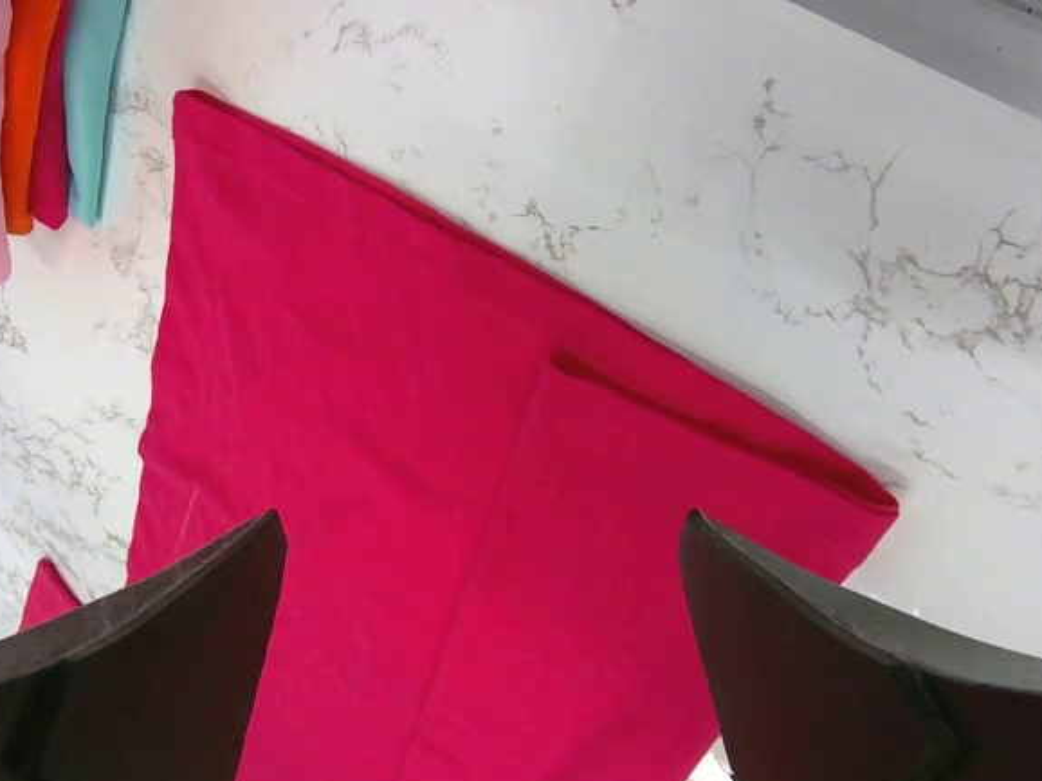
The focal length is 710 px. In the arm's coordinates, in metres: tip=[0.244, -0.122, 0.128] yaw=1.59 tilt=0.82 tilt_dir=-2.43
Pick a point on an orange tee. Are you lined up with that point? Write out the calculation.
Orange tee: pixel (29, 91)
Spot straight below the gripper: (667, 425)
Offset right in the image ≈ -0.299 m
Offset up in the image ≈ 0.130 m
Image right, in the arm's axes = (cos(yaw), sin(yaw)) = (cos(1.59), sin(1.59)) = (-0.019, 1.000)
Image up, in the arm's axes = (-sin(yaw), cos(yaw)) = (-1.000, -0.019)
Move = offset right · image right + offset up · image up = -0.299 · (-0.019, 1.000) + 0.130 · (-1.000, -0.019) = (-0.124, -0.301) m
Target = tip + move = (0.244, -0.122) + (-0.124, -0.301) = (0.120, -0.423) m
Distance to move = √((-0.124)² + (-0.301)²) = 0.326 m
Lined up (within 0.02 m)? 0.326 ≥ 0.02, so no
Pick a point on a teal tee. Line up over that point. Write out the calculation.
Teal tee: pixel (96, 73)
Spot straight below the gripper: (667, 425)
Offset right in the image ≈ -0.297 m
Offset up in the image ≈ 0.143 m
Image right, in the arm's axes = (cos(yaw), sin(yaw)) = (cos(1.59), sin(1.59)) = (-0.019, 1.000)
Image up, in the arm's axes = (-sin(yaw), cos(yaw)) = (-1.000, -0.019)
Move = offset right · image right + offset up · image up = -0.297 · (-0.019, 1.000) + 0.143 · (-1.000, -0.019) = (-0.137, -0.300) m
Target = tip + move = (0.244, -0.122) + (-0.137, -0.300) = (0.107, -0.422) m
Distance to move = √((-0.137)² + (-0.300)²) = 0.330 m
Lined up already (within 0.02 m)? 0.330 ≥ 0.02, so no
